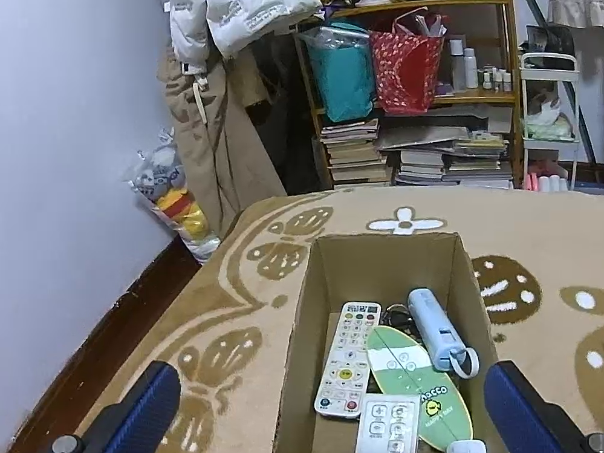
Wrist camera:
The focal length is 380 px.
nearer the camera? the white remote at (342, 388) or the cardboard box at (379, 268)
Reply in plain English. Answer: For the white remote at (342, 388) versus the cardboard box at (379, 268), closer to the camera is the white remote.
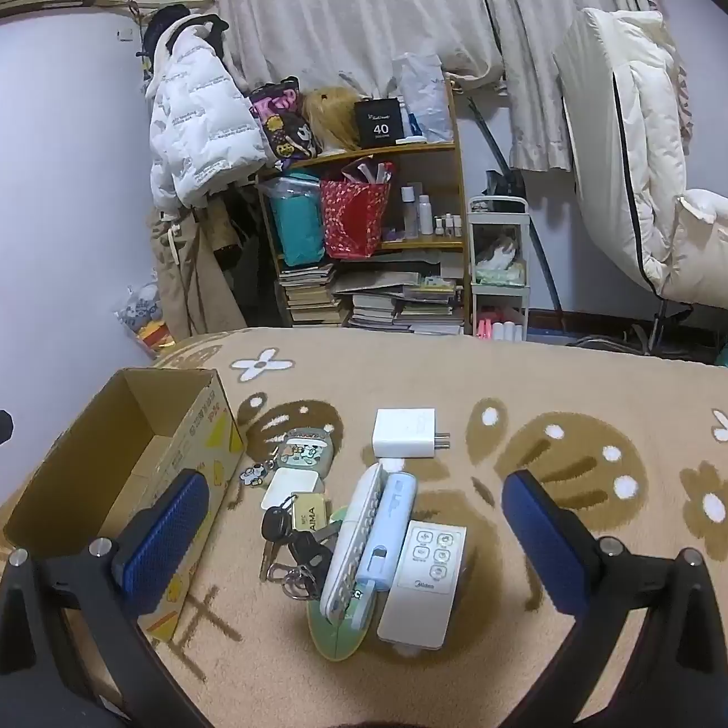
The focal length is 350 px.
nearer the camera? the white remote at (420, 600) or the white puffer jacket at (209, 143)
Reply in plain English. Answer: For the white remote at (420, 600) versus the white puffer jacket at (209, 143), closer to the camera is the white remote.
